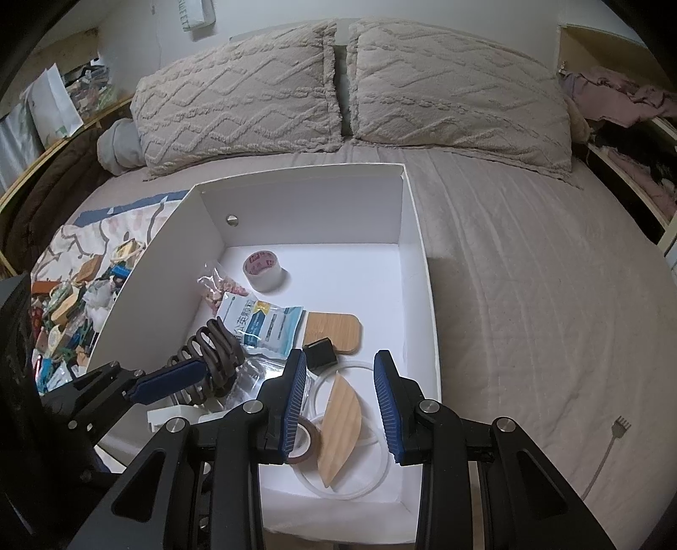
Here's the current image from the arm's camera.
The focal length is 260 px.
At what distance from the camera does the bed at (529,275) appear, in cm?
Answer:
30.5 centimeters
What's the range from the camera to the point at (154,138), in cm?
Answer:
54.4 centimeters
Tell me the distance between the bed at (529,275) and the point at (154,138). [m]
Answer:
0.979 meters
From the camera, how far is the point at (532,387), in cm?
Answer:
21.4 centimeters
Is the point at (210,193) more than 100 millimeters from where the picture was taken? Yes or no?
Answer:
Yes
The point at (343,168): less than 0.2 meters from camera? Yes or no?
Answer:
No
